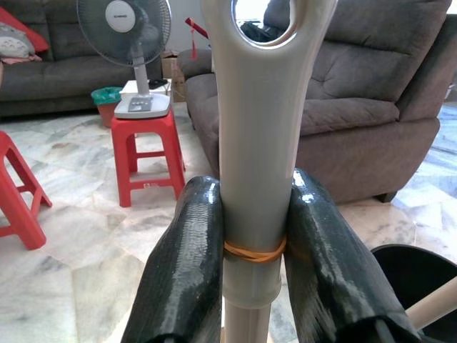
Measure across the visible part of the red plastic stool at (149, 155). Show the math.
Physical size ≈ 28.8 cm
Edge pixels: (115, 162), (181, 150)
Size in pixels = √((181 - 115)² + (162 - 150)²) = 67 px
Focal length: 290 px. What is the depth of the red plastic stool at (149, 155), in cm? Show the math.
Distance from the camera = focal length · physical size / size in pixels = 290 · 28.8 / 67 = 124.7 cm
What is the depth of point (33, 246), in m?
1.142
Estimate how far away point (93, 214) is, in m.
1.319
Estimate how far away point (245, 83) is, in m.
0.063
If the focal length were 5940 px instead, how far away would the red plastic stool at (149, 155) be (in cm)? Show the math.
Distance from the camera = focal length · physical size / size in pixels = 5940 · 28.8 / 67 = 2553.3 cm
